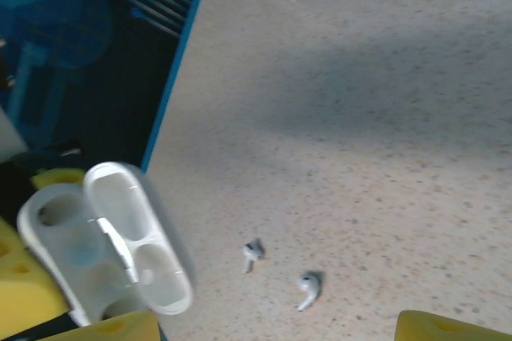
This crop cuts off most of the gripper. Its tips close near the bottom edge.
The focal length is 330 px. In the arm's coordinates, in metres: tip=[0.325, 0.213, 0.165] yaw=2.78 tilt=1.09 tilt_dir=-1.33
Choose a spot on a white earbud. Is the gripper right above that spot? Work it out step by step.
White earbud: at (308, 283)
Going straight down, the gripper lands at: (471, 324)
Gap right in the picture ~ -0.115 m
Gap up in the picture ~ 0.035 m
Picture right, in the arm's axes = (cos(yaw), sin(yaw)) = (cos(2.78), sin(2.78)) = (-0.935, 0.354)
Picture up, in the arm's axes = (-sin(yaw), cos(yaw)) = (-0.354, -0.935)
Move = gap right * picture right + gap up * picture up = -0.115 * (-0.935, 0.354) + 0.035 * (-0.354, -0.935) = (0.095, -0.073) m
Goal = tip + move = (0.325, 0.213) + (0.095, -0.073) = (0.420, 0.140) m
Length of the move = sqrt(0.095**2 + (-0.073)**2) = 0.120 m
Lined up (within 0.02 m)? 0.120 >= 0.02, so no
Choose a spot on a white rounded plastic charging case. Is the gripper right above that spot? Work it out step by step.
White rounded plastic charging case: at (98, 235)
Going straight down, the gripper lands at: (471, 324)
Gap right in the picture ~ -0.056 m
Gap up in the picture ~ 0.032 m
Picture right, in the arm's axes = (cos(yaw), sin(yaw)) = (cos(2.78), sin(2.78)) = (-0.935, 0.354)
Picture up, in the arm's axes = (-sin(yaw), cos(yaw)) = (-0.354, -0.935)
Move = gap right * picture right + gap up * picture up = -0.056 * (-0.935, 0.354) + 0.032 * (-0.354, -0.935) = (0.041, -0.050) m
Goal = tip + move = (0.325, 0.213) + (0.041, -0.050) = (0.366, 0.163) m
Length of the move = sqrt(0.041**2 + (-0.050)**2) = 0.065 m
Lined up (within 0.02 m)? 0.065 >= 0.02, so no
